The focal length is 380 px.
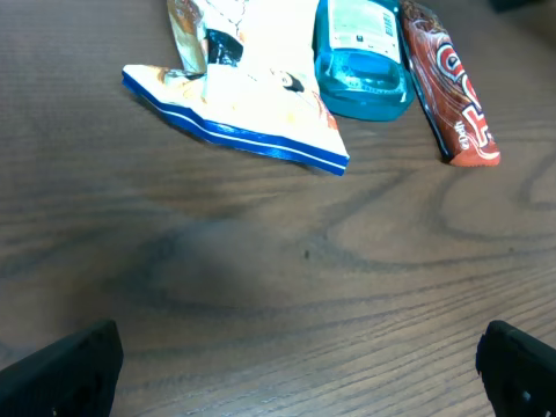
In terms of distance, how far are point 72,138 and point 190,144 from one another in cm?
6.8

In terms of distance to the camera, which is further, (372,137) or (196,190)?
(372,137)

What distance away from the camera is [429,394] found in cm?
22.2

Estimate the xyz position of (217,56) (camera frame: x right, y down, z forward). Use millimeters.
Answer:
(-36, -92, 228)

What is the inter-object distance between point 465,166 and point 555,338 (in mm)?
144

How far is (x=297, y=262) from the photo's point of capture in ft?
0.767

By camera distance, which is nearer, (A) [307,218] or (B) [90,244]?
(B) [90,244]

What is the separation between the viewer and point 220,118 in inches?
8.35

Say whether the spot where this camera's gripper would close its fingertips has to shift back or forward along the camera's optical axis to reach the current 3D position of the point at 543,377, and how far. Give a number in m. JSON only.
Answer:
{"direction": "back", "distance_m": 0.027}

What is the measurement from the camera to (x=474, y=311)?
25.2 centimetres

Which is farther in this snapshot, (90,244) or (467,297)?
(467,297)

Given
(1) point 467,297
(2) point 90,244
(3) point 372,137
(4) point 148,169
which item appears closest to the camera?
(2) point 90,244

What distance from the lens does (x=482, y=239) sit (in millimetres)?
277

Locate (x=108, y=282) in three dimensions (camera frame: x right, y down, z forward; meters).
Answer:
(-0.090, 0.039, 0.204)

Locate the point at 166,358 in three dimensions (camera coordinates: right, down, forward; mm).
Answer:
(-57, 77, 197)

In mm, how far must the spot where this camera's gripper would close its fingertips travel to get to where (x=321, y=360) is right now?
133

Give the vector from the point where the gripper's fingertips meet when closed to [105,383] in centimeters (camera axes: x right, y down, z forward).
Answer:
(-4.8, 1.1, 0.2)

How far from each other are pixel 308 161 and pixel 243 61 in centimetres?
7.5

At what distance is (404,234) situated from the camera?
26.1 cm

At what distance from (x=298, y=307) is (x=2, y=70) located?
0.748 feet

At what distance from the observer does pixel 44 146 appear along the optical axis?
0.223 meters

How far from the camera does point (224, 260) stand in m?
0.223

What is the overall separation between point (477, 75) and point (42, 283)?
0.385m

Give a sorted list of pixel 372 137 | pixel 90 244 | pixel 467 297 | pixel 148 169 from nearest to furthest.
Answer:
1. pixel 90 244
2. pixel 148 169
3. pixel 467 297
4. pixel 372 137

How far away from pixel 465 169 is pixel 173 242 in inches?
9.19

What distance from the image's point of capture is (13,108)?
227 millimetres

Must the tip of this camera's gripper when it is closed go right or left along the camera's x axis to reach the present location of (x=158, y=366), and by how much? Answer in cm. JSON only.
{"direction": "left", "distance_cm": 6.5}
